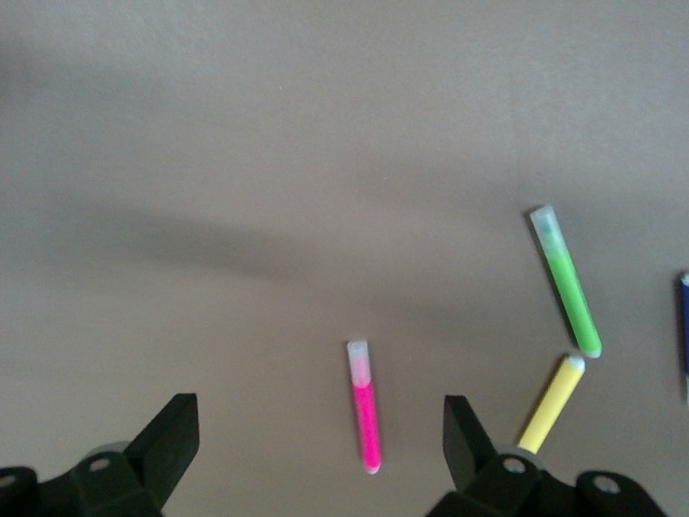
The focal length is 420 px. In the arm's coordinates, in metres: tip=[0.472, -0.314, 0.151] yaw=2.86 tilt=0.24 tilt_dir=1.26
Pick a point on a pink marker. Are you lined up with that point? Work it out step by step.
Pink marker: at (365, 407)
Spot straight below the gripper: (334, 280)
Offset right in the picture ≈ 0.022 m
Offset up in the picture ≈ -0.112 m
Picture right, in the arm's axes = (cos(yaw), sin(yaw)) = (cos(2.86), sin(2.86)) = (-0.961, 0.278)
Picture up, in the arm's axes = (-sin(yaw), cos(yaw)) = (-0.278, -0.961)
Move = offset right × picture right + offset up × picture up = 0.022 × (-0.961, 0.278) + (-0.112) × (-0.278, -0.961) = (0.010, 0.114) m
New position = tip + move = (0.472, -0.314) + (0.010, 0.114) = (0.482, -0.200) m
Distance to move = √(0.010² + 0.114²) = 0.114 m
Lined up (within 0.02 m)? 0.114 ≥ 0.02, so no
